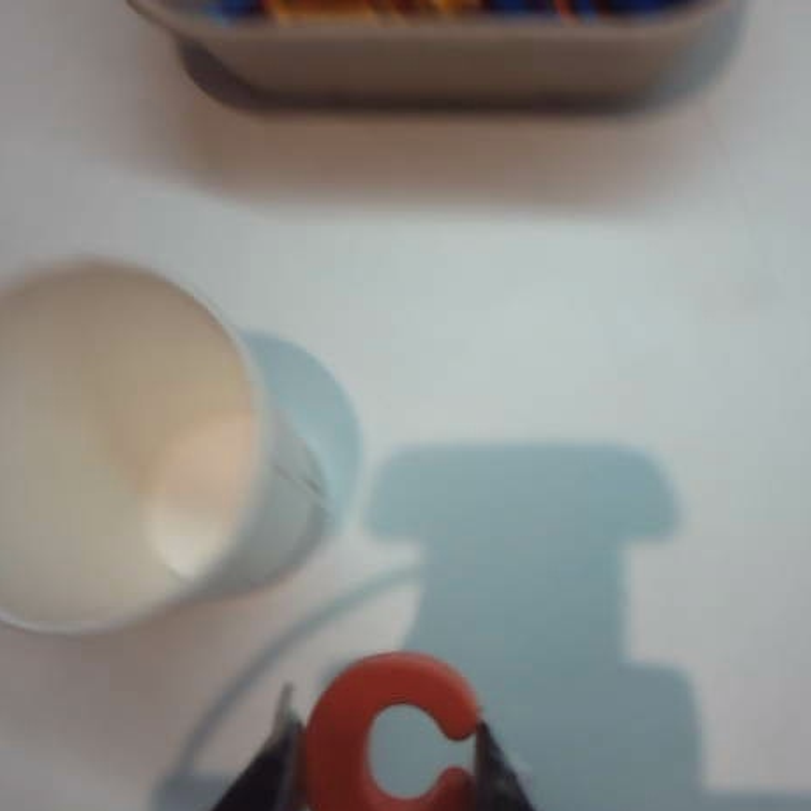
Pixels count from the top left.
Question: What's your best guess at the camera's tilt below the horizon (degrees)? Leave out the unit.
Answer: 73

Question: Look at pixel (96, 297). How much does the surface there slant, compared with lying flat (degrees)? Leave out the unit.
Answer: 77

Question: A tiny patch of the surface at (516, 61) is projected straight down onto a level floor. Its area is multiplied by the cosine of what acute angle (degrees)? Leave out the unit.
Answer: 74

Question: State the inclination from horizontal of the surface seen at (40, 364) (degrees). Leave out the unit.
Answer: 81

